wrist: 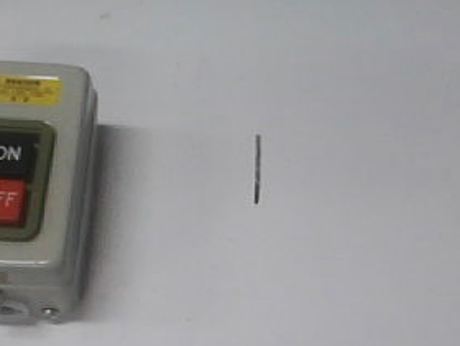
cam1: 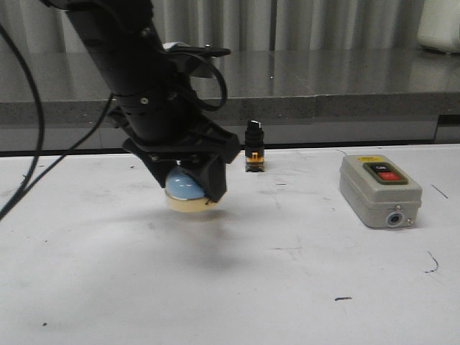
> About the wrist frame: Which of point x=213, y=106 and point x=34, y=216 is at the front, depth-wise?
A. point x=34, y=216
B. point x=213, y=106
A
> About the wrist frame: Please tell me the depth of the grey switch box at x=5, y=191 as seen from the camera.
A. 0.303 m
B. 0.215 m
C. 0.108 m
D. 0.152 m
A
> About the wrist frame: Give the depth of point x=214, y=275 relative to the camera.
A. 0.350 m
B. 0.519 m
A
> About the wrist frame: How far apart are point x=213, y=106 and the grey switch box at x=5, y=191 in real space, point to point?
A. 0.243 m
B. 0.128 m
B
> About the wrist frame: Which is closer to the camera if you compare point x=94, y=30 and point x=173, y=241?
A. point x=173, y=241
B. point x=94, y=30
A
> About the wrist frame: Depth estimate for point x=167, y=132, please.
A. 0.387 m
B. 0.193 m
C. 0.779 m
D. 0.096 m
A
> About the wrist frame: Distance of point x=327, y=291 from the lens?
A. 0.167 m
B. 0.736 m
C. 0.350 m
C
